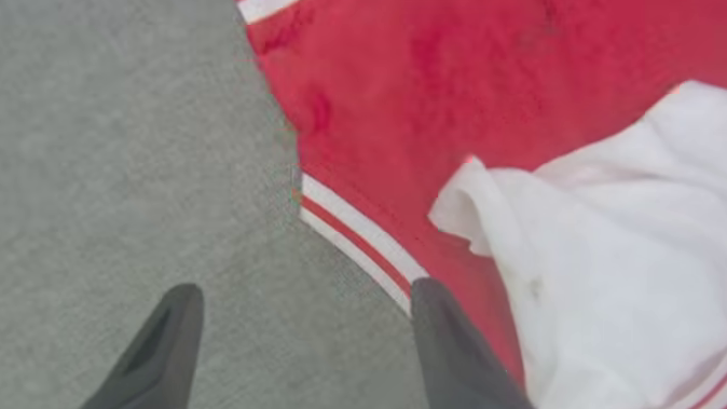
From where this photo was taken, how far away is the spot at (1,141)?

about 195mm

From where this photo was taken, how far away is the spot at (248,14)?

about 194mm

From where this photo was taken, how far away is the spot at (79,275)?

about 182mm

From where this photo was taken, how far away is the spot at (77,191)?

about 189mm

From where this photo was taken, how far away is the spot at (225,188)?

about 189mm

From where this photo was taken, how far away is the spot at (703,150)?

about 174mm

